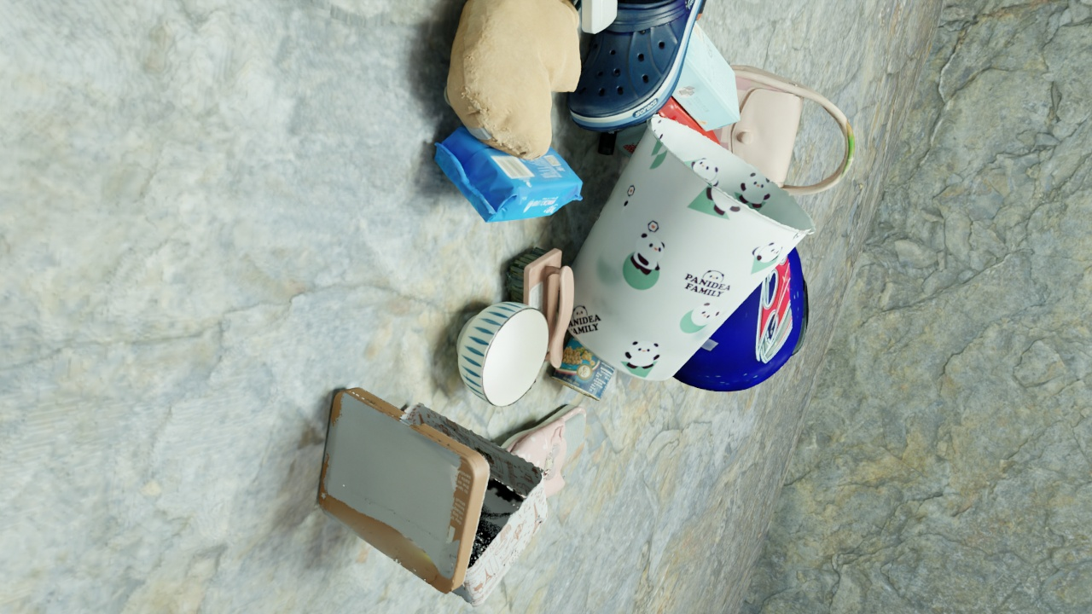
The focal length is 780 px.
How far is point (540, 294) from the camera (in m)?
0.894
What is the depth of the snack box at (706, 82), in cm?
97.7
